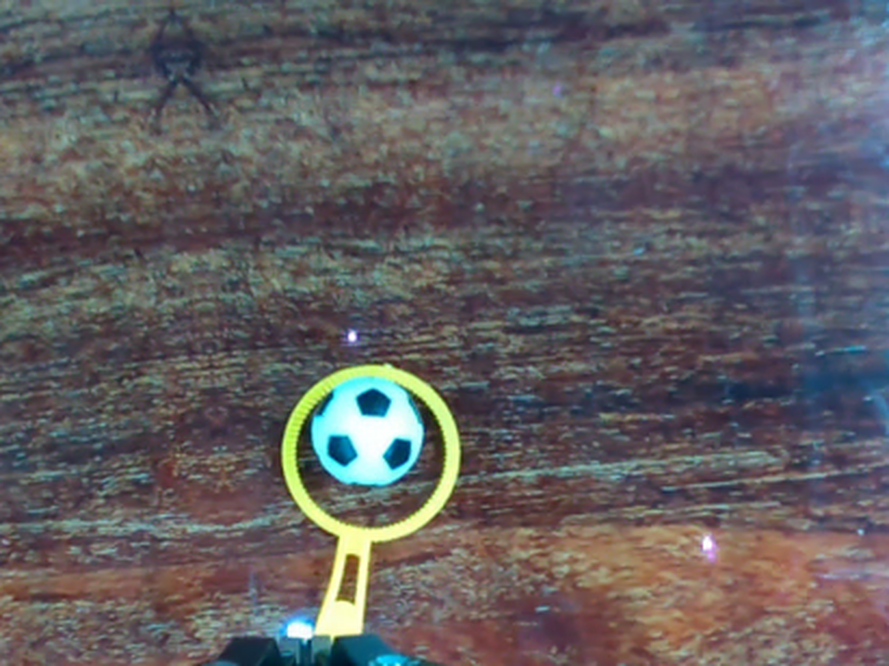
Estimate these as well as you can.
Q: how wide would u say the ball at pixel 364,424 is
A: About 34 millimeters.
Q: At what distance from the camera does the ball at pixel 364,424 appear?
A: About 292 millimeters.
